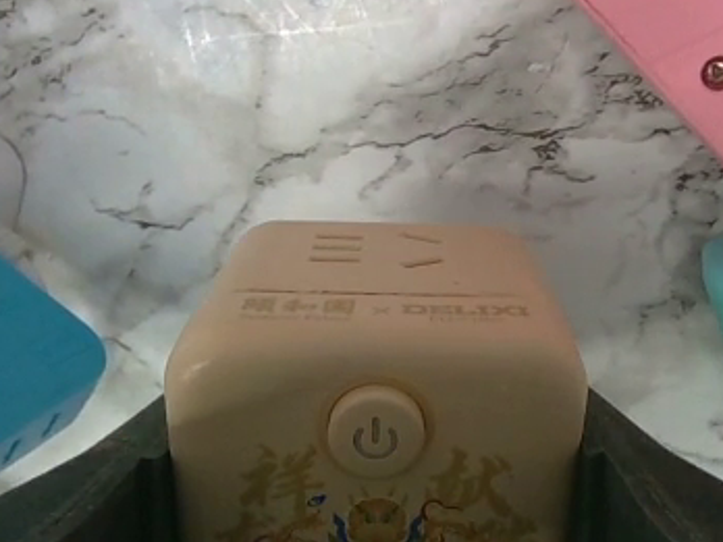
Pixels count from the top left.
**Camera-to-surface at (647, 92) range?**
16.9 cm

**please estimate depth for the surface at (190, 248)**
21.9 cm

**For the log: distance between the surface at (343, 229) and the surface at (574, 98)?**
6.5 cm

**distance camera the surface at (106, 401)**
24.6 cm

**How far is the surface at (343, 229) from me, looking through this camera?**
14.4 cm

**what is distance of the surface at (655, 63) to the camera**
13.9 cm

